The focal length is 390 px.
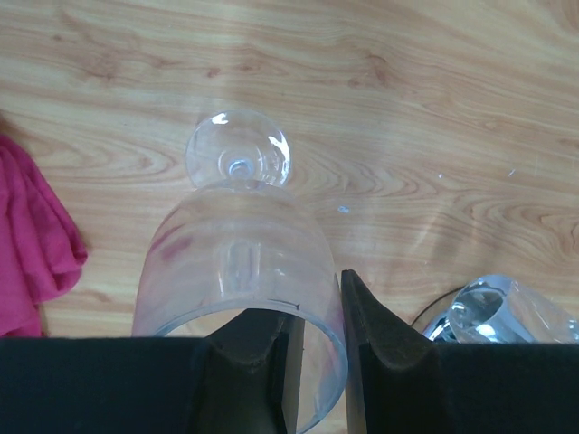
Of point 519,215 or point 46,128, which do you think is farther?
point 519,215

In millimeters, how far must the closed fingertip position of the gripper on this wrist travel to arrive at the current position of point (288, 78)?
165

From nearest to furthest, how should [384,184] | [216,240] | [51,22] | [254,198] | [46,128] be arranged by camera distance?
[216,240], [254,198], [51,22], [46,128], [384,184]

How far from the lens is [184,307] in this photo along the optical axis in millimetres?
100

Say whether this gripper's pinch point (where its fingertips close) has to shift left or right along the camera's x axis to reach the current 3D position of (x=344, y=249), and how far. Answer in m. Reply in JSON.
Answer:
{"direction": "right", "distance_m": 0.033}

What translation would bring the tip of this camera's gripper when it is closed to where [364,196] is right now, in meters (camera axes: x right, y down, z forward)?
(0.047, -0.036, 0.155)

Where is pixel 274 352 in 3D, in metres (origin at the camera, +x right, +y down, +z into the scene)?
(-0.002, 0.022, 0.064)

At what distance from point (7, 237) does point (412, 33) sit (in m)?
0.29

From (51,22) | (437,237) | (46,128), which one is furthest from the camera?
(437,237)

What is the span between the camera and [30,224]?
26.1 centimetres

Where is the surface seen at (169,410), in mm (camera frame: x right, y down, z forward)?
(-9, 15, 31)

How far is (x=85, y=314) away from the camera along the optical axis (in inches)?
12.44

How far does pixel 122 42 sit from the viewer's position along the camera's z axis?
25.0cm

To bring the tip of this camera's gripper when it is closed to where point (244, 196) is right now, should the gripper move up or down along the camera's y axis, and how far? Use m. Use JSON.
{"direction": "up", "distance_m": 0.027}

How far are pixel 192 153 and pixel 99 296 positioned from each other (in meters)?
0.14

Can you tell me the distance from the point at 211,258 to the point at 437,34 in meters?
0.24

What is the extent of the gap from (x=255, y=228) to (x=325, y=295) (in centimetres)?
3.1

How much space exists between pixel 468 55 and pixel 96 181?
27.7 centimetres

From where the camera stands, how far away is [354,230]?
0.31 meters

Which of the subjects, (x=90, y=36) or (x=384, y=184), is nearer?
(x=90, y=36)

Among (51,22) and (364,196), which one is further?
(364,196)

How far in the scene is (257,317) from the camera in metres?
0.09

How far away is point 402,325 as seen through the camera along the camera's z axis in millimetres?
82

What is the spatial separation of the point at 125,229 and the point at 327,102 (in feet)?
0.56

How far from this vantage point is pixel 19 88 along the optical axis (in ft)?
0.83

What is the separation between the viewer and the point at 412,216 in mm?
315

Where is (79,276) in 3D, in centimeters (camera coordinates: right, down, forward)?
(-15.3, 4.4, 29.8)
